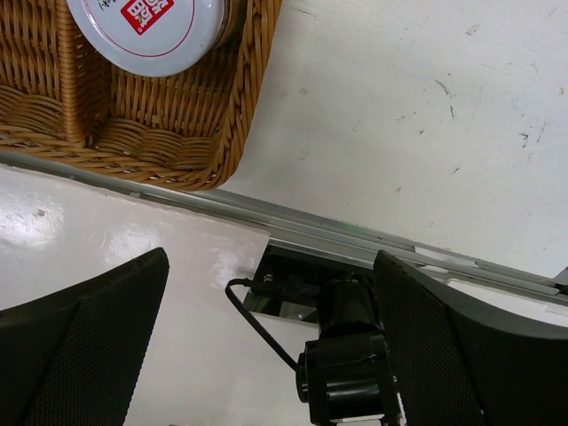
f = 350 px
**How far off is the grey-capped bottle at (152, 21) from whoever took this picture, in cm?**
13.9 cm

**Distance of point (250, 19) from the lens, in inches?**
7.0 in

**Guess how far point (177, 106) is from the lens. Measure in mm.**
259 mm

